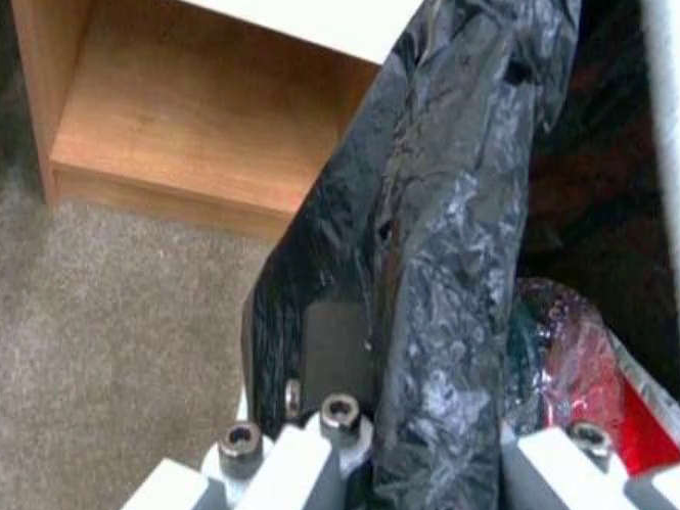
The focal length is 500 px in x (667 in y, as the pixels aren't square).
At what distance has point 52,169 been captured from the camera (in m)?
0.590

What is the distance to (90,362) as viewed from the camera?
0.560 metres

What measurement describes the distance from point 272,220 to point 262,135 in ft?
0.298

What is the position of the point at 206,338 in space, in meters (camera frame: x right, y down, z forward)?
(-0.171, 0.080, 0.623)

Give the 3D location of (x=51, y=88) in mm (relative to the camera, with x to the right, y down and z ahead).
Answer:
(-322, -139, 553)

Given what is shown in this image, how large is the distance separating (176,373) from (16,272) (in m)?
0.205

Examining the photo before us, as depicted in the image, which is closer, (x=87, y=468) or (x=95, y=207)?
(x=87, y=468)

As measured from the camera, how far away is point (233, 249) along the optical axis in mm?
689

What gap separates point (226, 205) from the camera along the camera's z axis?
2.149 feet

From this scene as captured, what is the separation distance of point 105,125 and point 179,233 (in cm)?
13.5

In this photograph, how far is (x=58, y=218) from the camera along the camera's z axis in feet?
2.024

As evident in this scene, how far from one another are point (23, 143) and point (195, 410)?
1.151 ft

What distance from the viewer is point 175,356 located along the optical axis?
1.966 ft

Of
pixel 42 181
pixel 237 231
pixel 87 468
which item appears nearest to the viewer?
pixel 87 468

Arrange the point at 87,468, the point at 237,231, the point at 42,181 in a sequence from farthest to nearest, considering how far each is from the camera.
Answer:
the point at 237,231
the point at 42,181
the point at 87,468

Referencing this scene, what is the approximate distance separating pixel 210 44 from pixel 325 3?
0.327 meters

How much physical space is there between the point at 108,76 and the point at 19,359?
0.291m

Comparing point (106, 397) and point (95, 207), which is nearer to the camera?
point (106, 397)

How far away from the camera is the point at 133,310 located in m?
0.604

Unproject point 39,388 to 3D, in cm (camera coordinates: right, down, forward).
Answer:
(-33.1, 11.0, 53.0)

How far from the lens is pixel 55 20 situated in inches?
21.06

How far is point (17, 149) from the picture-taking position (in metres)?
0.636

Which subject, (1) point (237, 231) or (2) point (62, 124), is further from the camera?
(1) point (237, 231)
